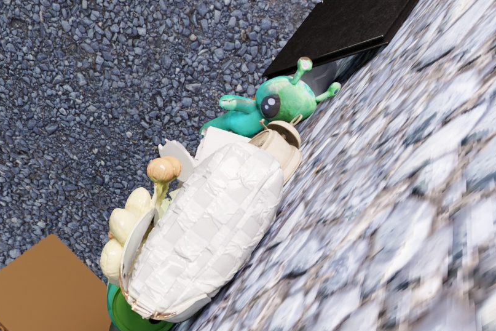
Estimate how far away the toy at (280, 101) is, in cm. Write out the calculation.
Endpoints: (201, 130), (340, 85)
True size ≈ 19.7 cm
Size in the image = sqrt((340 - 201)^2 + (130 - 85)^2) = 146 px
Focal length ≈ 560 px
Distance from the camera = focal length * true size / size in the image = 560 * 19.7 / 146 = 75.6 cm
